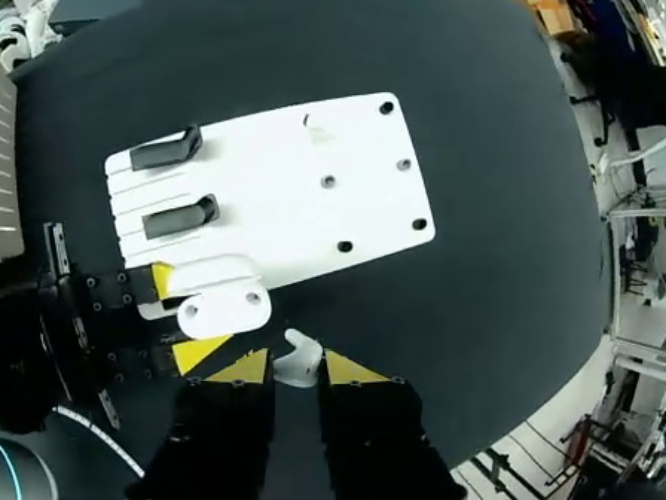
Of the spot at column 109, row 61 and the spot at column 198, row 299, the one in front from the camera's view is the spot at column 198, row 299.
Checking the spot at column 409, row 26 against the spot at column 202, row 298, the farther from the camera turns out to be the spot at column 409, row 26.
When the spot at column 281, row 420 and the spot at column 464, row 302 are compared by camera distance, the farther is the spot at column 464, row 302.
